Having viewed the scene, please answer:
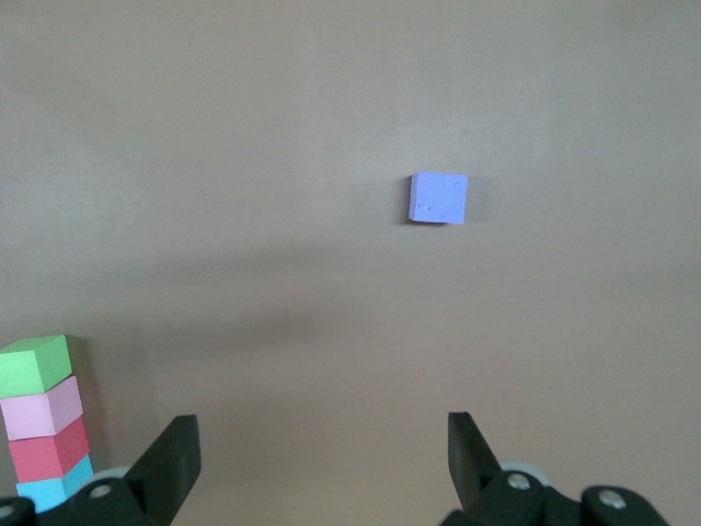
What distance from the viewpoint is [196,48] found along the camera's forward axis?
54.1 cm

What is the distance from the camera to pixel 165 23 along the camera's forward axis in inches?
21.14

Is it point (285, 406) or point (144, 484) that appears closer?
point (144, 484)

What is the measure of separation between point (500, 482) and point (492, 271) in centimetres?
50.4

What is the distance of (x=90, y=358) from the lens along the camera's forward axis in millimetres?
605

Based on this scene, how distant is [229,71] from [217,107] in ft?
0.159

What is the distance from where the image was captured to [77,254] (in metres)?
0.582

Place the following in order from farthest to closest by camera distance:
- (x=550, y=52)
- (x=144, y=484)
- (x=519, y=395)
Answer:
(x=519, y=395), (x=550, y=52), (x=144, y=484)

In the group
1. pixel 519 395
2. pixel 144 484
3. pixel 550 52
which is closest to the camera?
pixel 144 484

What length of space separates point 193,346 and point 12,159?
0.347 metres

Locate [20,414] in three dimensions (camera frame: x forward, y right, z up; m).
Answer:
(0.526, -0.417, -0.188)

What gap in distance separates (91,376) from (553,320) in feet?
2.192

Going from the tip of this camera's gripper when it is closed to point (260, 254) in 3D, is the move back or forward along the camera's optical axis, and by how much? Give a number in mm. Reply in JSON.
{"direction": "forward", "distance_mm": 418}

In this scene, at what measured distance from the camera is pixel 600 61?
21.40 inches

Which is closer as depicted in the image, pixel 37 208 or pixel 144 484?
pixel 144 484

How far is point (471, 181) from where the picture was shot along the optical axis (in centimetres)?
56.7

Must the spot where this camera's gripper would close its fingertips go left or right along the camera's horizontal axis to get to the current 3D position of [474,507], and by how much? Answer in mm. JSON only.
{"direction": "right", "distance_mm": 36}

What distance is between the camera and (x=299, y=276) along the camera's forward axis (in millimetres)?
587

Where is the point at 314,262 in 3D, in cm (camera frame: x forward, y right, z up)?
(58.4, -5.3, 0.3)

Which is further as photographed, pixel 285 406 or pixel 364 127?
pixel 285 406

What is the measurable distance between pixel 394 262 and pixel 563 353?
0.277 m

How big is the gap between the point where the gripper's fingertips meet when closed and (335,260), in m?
0.425

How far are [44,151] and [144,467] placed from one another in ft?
1.993

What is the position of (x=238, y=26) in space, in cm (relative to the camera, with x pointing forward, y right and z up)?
(53.7, -14.7, 30.4)

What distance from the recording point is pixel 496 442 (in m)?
0.625

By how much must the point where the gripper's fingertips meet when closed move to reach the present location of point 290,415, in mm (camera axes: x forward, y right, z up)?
(454, -81, -161)

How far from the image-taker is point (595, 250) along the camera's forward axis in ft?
1.906
